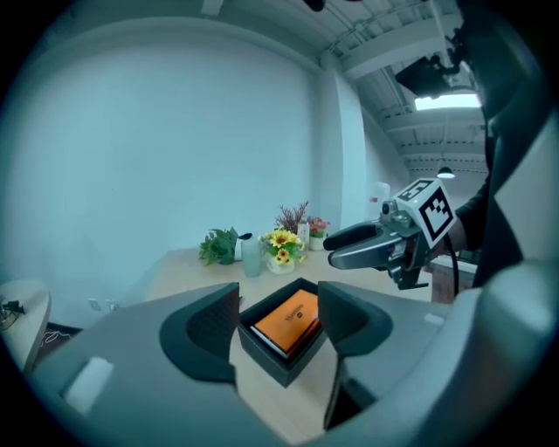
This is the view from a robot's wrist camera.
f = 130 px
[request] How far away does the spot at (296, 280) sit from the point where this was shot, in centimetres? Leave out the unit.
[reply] 33.7
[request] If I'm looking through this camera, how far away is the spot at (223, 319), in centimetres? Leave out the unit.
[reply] 6.1
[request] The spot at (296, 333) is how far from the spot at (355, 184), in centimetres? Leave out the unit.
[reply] 137.1
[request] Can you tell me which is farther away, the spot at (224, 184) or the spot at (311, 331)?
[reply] spot at (224, 184)
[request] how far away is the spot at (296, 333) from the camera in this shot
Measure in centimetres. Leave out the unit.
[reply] 19.8
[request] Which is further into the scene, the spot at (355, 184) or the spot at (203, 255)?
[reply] spot at (355, 184)
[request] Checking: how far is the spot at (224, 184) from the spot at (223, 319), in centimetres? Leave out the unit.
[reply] 90.6
